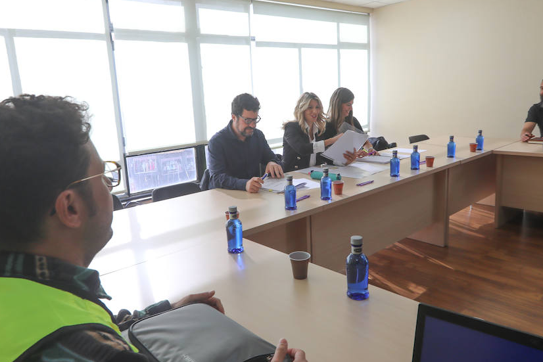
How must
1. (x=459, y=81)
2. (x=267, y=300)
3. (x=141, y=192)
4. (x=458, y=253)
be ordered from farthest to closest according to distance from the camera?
(x=459, y=81)
(x=141, y=192)
(x=458, y=253)
(x=267, y=300)

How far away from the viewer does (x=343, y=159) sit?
317 centimetres

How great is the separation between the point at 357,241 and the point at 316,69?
5333mm

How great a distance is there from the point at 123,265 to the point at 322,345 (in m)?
0.93

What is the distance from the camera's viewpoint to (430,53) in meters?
6.13

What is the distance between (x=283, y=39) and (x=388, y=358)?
208 inches

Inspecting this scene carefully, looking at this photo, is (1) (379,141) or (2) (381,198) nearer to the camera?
(2) (381,198)

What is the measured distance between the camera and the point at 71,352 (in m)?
0.50

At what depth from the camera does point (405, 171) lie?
10.1 feet

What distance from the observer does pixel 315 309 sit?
47.5 inches

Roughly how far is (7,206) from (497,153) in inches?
162

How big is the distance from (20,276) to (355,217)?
2.27 m

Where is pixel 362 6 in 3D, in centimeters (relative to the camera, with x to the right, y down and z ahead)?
(150, -289, 642)

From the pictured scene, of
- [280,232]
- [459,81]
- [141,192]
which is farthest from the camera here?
[459,81]

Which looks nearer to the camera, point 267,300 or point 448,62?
point 267,300

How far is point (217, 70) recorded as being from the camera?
500 cm

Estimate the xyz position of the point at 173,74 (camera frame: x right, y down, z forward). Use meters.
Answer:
(-1.17, -1.28, 4.61)

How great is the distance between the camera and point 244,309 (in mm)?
1226

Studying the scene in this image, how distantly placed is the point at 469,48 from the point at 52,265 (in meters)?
6.35

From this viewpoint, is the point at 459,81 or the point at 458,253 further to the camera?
the point at 459,81

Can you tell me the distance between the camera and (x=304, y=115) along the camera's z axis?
137 inches

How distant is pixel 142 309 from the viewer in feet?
4.04

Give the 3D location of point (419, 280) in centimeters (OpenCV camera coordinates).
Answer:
(110, 74, 300)
